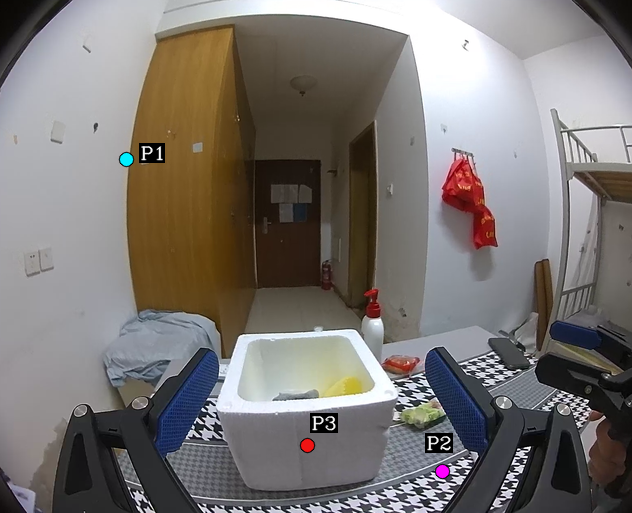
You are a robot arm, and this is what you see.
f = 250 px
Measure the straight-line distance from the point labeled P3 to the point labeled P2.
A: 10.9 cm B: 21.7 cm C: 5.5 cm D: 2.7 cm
B
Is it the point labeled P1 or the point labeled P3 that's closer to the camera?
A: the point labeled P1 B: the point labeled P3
B
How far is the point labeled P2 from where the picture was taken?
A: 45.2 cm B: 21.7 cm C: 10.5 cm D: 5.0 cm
B
